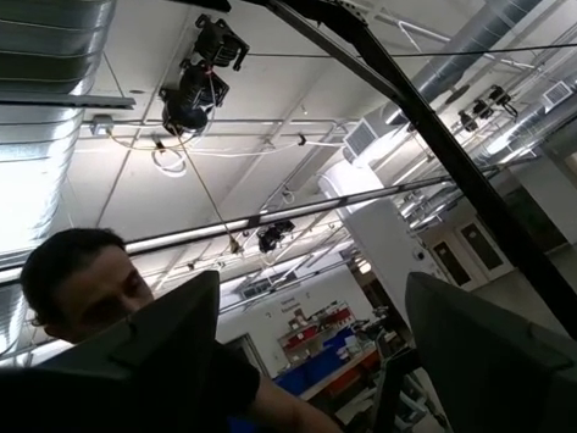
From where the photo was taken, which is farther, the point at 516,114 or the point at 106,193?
the point at 516,114

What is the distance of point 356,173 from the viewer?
4.638 meters

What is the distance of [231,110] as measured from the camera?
3.245 metres

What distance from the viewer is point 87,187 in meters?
3.108

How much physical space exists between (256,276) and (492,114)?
13.112ft

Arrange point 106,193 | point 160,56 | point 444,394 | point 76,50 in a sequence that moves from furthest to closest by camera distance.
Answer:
1. point 106,193
2. point 160,56
3. point 76,50
4. point 444,394

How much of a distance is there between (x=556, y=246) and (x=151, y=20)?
5.770 m

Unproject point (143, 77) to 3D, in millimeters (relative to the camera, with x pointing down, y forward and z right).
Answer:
(-894, 2507, -935)

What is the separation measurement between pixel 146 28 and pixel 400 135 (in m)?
2.847

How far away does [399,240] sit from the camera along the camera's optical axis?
15.103 ft

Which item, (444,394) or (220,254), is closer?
(444,394)

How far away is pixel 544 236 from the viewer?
554.9cm

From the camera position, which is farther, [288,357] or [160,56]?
[288,357]

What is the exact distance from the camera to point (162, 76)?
101.96 inches

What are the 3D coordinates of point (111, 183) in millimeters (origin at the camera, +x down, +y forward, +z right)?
(-273, 3224, -1469)

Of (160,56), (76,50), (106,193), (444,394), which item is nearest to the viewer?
(444,394)

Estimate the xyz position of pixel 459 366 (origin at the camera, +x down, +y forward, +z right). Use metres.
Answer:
(0.030, 0.081, 0.035)

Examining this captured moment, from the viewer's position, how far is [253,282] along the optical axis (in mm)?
6048

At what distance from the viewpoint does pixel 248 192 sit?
15.271ft

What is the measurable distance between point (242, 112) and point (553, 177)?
455.4 centimetres

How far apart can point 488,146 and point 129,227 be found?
4779 millimetres

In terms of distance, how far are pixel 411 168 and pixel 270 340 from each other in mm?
3121

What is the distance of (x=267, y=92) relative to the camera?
3.285 meters
